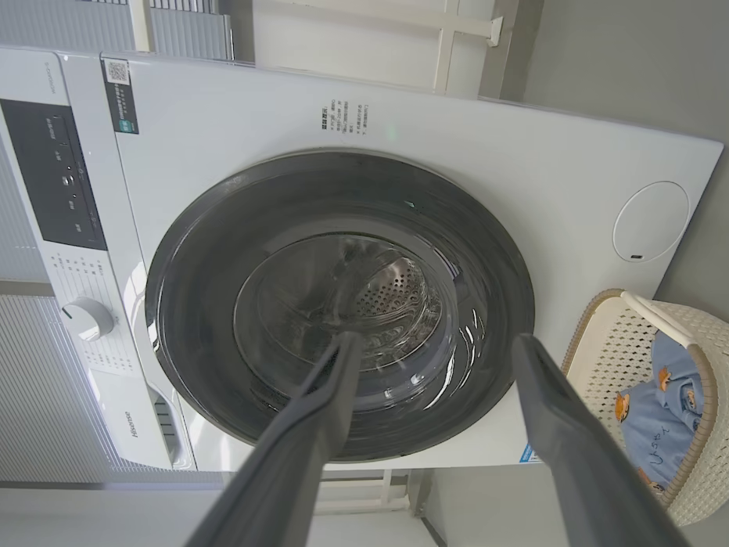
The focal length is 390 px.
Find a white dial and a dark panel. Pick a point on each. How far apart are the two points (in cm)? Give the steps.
White dial: pixel (87, 319), depth ≈ 45.1 cm
Dark panel: pixel (54, 176), depth ≈ 38.5 cm
Difference in the image plane ≈ 15.5 cm
Depth difference = 45.1 − 38.5 = 6.6 cm
Distance = √(difference in the image plane² + depth difference²) = √(15.5² + 6.6²) = 16.8 cm
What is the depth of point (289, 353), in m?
0.571
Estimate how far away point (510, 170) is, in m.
0.440
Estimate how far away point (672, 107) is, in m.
0.574
